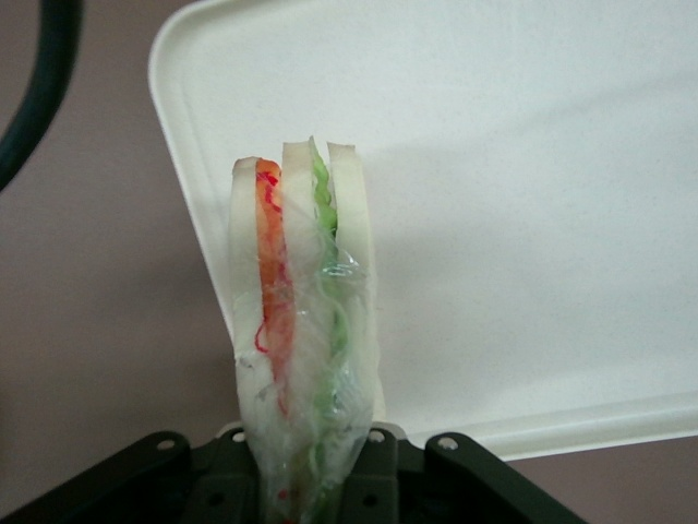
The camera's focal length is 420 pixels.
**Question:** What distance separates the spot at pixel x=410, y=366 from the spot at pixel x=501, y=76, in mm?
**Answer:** 156 mm

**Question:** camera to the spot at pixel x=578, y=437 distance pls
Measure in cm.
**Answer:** 23.9 cm

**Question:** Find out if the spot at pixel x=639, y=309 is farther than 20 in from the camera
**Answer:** no

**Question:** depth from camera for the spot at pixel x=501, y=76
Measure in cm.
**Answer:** 19.9 cm

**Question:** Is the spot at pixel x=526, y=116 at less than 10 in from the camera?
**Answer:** yes

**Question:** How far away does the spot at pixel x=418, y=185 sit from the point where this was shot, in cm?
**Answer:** 21.4 cm

